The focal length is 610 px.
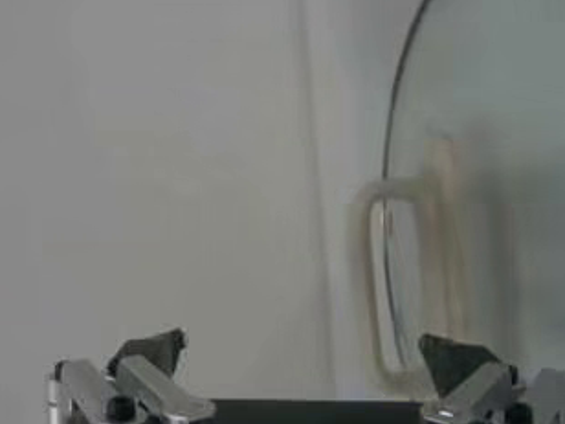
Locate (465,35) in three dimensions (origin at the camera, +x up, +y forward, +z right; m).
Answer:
(0.086, 0.292, 0.089)

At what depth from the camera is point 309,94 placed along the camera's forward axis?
58.9 centimetres

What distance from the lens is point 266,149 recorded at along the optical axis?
1.936 feet

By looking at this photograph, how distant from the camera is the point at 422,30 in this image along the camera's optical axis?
1.099 feet

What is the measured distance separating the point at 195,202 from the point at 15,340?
0.705 feet

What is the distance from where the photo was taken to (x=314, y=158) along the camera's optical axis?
0.591m

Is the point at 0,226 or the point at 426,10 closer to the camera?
the point at 426,10

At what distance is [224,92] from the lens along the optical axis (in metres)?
0.585

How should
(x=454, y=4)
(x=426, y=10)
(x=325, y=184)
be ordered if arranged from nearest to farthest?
1. (x=454, y=4)
2. (x=426, y=10)
3. (x=325, y=184)

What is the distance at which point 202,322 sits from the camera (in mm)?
591

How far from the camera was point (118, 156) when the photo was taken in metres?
0.578

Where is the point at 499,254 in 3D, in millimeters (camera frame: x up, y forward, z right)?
(-20, 284, 102)

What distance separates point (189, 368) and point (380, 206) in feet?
0.909

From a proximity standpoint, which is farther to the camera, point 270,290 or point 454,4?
point 270,290

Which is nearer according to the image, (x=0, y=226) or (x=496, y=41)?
(x=496, y=41)

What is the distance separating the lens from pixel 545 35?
9.19 inches

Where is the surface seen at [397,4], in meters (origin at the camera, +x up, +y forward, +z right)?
(0.126, 0.364, 0.070)

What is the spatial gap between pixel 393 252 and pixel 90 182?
0.312 meters

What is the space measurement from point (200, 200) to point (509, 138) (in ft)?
1.209

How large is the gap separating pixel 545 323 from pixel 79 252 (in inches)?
17.48

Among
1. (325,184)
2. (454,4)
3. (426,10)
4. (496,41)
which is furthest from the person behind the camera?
(325,184)

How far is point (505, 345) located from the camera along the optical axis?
287 millimetres

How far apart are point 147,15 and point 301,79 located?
0.528 ft
